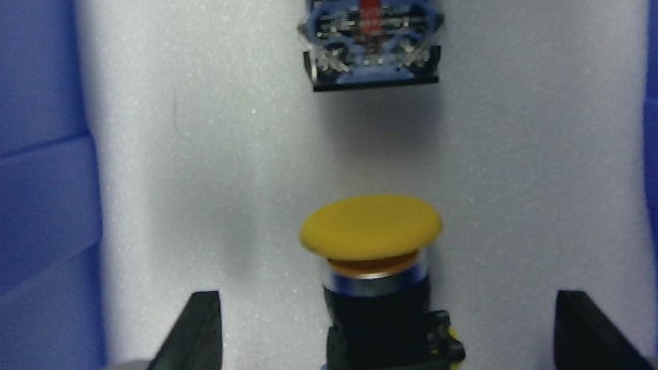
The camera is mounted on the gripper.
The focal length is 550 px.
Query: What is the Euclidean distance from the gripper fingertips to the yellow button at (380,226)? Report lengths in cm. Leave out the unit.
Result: 2.9
